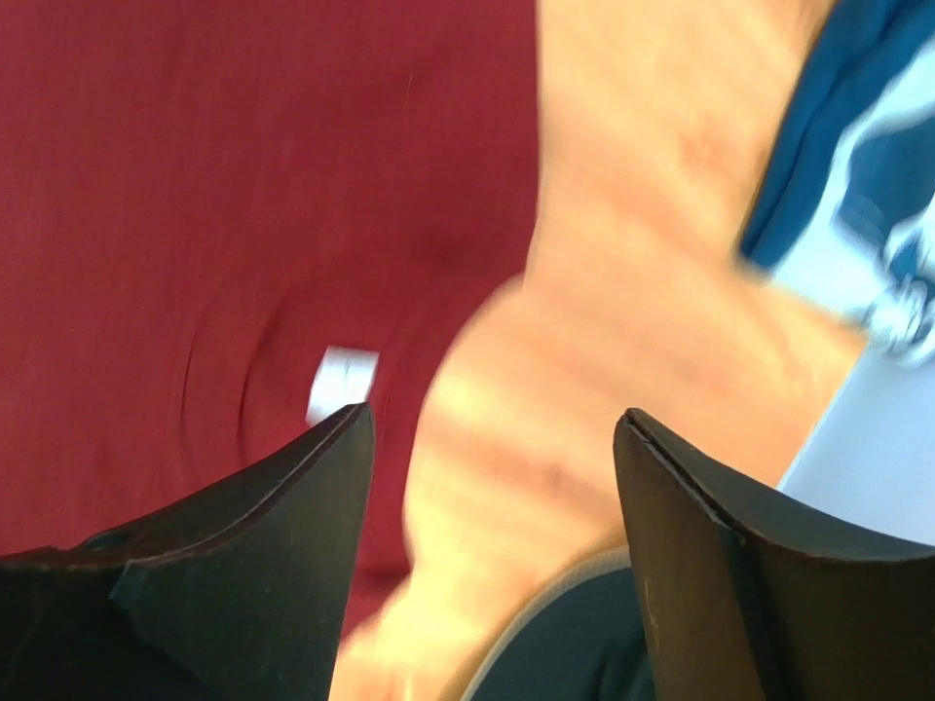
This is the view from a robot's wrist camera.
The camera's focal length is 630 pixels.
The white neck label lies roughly 118 millimeters from the fingertips.
